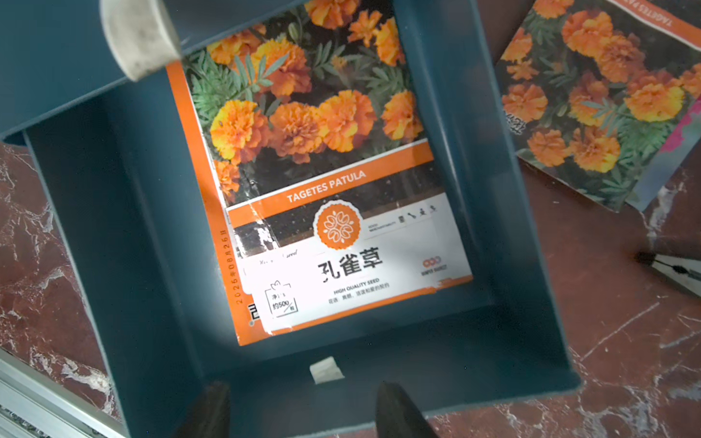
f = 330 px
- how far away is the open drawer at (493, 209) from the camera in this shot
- Roughly 15.2 cm
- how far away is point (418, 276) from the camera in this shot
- Roughly 17.7 cm
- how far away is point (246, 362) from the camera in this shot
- Roughly 18.5 cm
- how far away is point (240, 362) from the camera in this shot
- Roughly 18.7 cm
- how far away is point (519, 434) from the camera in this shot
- Roughly 26.7 cm
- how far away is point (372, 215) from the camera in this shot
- Roughly 17.3 cm
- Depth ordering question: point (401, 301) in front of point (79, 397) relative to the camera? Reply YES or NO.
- YES
